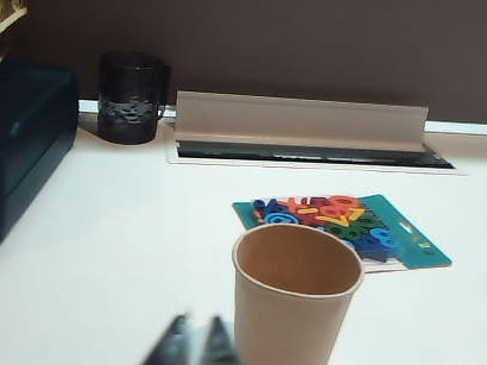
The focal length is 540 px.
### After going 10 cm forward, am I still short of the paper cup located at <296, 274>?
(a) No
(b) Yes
(b)

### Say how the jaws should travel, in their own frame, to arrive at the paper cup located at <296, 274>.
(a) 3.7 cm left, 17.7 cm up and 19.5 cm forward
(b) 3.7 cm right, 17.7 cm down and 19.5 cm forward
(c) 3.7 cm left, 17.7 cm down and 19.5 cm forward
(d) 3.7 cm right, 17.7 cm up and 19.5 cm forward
(b)

